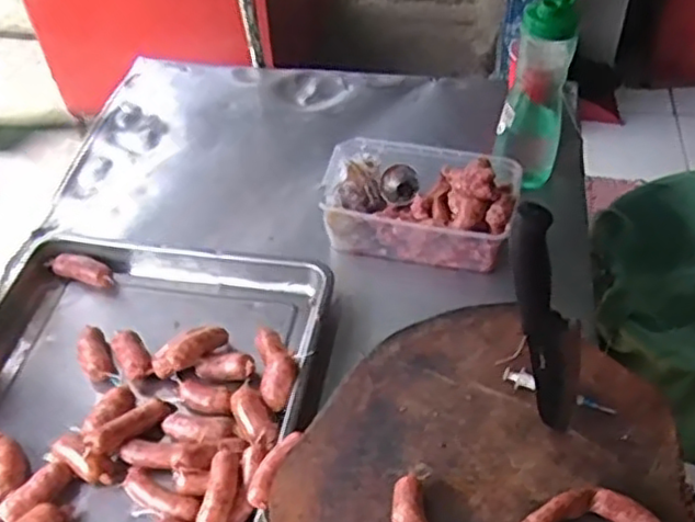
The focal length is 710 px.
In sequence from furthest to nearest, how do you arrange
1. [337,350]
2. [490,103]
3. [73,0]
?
[73,0], [490,103], [337,350]

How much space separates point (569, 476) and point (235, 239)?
1.858 ft

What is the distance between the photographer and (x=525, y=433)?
2.150 ft

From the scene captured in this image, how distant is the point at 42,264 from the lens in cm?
94.4

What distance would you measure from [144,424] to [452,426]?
337mm

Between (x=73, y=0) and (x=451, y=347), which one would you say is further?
(x=73, y=0)

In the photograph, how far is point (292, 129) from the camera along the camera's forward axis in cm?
116.7

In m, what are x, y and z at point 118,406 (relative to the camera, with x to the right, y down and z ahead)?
(-0.248, 0.161, 0.805)

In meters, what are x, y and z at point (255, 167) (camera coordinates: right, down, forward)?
(-0.134, -0.138, 1.130)

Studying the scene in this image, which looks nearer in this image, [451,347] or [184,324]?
[451,347]

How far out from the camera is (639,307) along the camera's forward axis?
1.057 meters

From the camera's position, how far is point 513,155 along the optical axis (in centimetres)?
100.5

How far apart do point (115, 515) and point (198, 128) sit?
63.6cm

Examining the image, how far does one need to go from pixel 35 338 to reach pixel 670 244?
957 mm

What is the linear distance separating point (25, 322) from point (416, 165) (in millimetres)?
527

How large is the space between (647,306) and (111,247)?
776mm

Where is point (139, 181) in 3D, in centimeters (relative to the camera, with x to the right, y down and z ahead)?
(-29.9, -11.1, 111.4)

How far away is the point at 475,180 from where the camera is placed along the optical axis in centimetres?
87.5

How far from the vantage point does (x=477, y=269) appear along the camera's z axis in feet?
3.003

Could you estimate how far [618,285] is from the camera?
1.068 metres

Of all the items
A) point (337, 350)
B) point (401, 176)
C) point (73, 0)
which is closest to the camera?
point (337, 350)

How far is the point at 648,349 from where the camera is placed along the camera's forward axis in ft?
3.315

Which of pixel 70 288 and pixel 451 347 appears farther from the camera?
pixel 70 288
